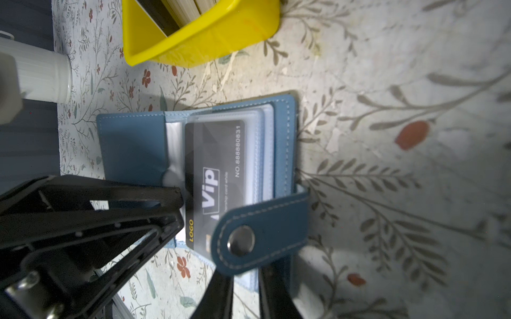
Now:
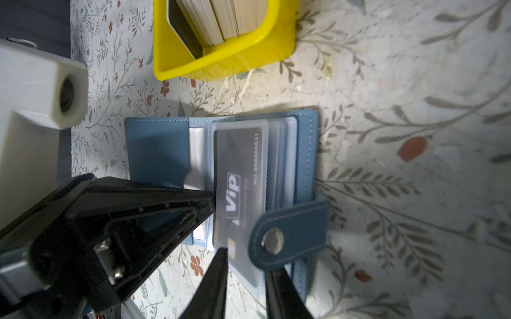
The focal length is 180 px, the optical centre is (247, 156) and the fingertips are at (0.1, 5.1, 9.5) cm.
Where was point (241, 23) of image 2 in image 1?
out of view
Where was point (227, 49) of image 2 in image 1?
[198, 22]
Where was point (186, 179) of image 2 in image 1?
[165, 175]
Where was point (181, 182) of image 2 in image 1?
[160, 178]
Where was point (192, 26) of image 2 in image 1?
[165, 4]
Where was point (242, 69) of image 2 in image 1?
[224, 52]
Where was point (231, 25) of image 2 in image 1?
[209, 2]
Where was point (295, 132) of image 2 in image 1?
[272, 120]
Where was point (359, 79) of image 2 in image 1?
[351, 56]
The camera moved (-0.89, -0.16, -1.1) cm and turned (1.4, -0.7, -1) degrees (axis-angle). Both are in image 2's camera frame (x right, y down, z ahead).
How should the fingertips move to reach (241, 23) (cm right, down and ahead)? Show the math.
In image 1: out of view, so can't triangulate
Depth ≈ 11.2 cm
Right of the camera ≈ -0.4 cm
Down from the camera ≈ -7.8 cm
Offset = (right, down, depth) - fingertips = (-0.4, -7.8, 11.2) - (0.1, 5.1, 9.5) = (-0.5, -12.9, 1.7) cm
Would the fingertips close on that exact spot? no
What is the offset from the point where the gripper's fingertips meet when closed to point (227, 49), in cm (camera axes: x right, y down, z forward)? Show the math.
In image 1: (198, 22)
Lens distortion: small
Without the rotation = (198, 22) rotated by (-1.4, 0.7, 1) degrees = (203, 28)
Parallax in x = 203 - 227 = -24 px
Pixels from centre = 203 - 247 = -44 px
Depth = (focal length × move right - pixels from centre × move ahead) / parallax = (180 × (-0.89) - (-44) × (-1.1)) / (-24) = (-160.2 - 48.4) / (-24) = -208.6 / (-24) = 8.7 cm
Right of the camera ≈ -1.0 cm
Down from the camera ≈ -4.9 cm
Offset = (right, down, depth) - fingertips = (-1.0, -4.9, 8.7) - (0.1, 5.1, 9.5) = (-1.1, -10.0, -0.8) cm
Would the fingertips close on that exact spot? no
